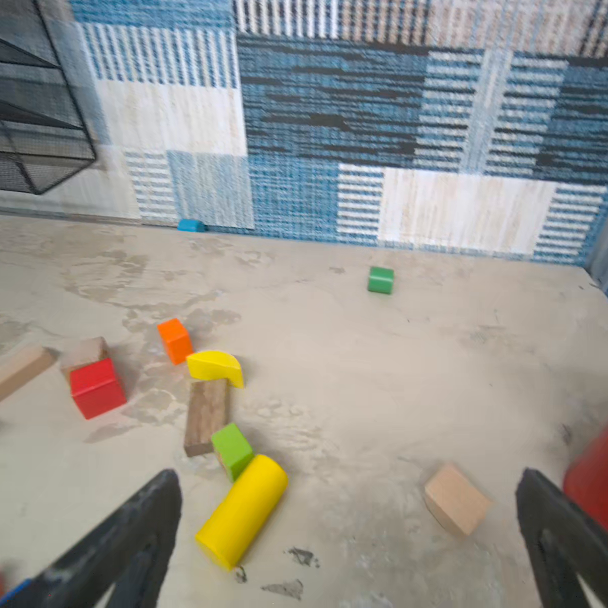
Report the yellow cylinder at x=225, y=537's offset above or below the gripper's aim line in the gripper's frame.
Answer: down by 4.7 inches
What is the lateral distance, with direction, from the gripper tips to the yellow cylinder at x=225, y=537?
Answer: left by 2.9 inches
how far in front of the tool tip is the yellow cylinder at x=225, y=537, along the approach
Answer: ~2.3 inches
